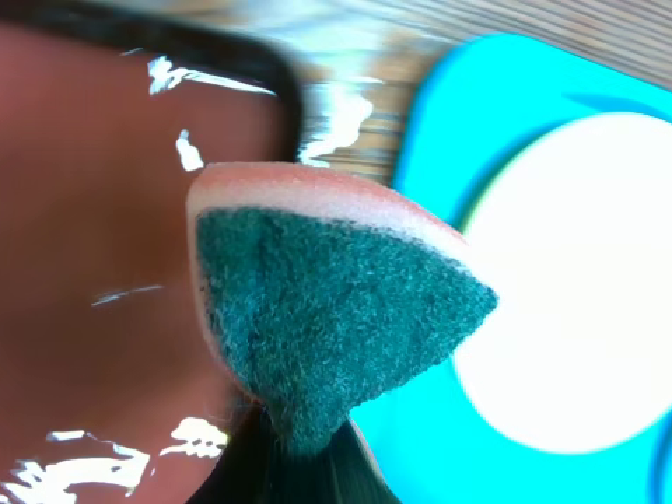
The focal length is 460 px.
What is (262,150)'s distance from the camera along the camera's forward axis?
0.203m

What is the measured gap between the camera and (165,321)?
0.665 feet

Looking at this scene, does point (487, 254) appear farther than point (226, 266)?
Yes

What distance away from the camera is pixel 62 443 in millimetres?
198

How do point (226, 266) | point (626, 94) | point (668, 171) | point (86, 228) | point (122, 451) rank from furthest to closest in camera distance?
point (668, 171) > point (626, 94) > point (122, 451) > point (86, 228) > point (226, 266)

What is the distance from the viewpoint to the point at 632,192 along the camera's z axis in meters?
0.272

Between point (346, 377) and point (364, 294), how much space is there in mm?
13

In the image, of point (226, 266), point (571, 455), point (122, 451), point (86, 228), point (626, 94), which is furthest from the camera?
point (571, 455)

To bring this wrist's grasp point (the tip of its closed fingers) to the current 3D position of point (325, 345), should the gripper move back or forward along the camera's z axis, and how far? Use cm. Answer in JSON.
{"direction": "back", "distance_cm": 2.6}

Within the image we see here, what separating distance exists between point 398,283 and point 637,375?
30.4 cm

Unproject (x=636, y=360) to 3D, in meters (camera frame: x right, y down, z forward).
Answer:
(0.187, 0.068, 0.300)

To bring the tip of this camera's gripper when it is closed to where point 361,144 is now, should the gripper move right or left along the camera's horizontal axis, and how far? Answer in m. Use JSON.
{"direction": "right", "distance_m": 0.022}

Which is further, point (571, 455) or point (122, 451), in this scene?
point (571, 455)

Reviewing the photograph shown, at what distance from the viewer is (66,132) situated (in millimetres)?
174

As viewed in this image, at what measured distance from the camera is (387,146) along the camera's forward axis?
0.744 ft

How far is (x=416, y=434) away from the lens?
10.28 inches

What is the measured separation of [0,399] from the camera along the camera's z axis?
0.185 metres

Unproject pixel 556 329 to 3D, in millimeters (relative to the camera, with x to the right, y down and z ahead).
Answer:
(128, 45, 276)

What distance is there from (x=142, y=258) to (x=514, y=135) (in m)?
0.195

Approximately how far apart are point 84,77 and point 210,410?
0.525 feet

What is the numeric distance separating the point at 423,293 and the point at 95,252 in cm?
16.3

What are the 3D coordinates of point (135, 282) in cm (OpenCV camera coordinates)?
(-8.9, 1.3, 19.5)

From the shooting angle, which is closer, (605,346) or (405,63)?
(405,63)

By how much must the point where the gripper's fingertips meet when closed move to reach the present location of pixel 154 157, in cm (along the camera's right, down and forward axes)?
(-6.8, -7.4, 9.3)

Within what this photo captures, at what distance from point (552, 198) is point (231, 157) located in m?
0.174

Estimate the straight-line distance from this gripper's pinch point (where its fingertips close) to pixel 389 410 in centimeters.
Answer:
17.0

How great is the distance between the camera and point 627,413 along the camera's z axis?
30.9 centimetres
